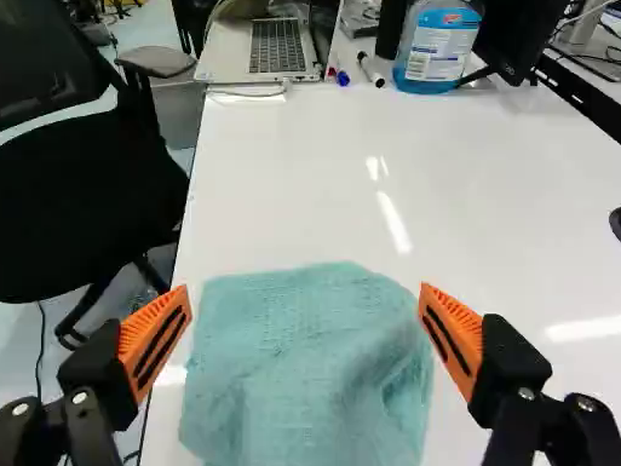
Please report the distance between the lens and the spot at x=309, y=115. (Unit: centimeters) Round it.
about 44 cm

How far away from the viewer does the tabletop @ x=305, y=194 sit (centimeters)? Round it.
about 33 cm

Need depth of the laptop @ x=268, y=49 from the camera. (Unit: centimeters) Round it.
about 57 cm

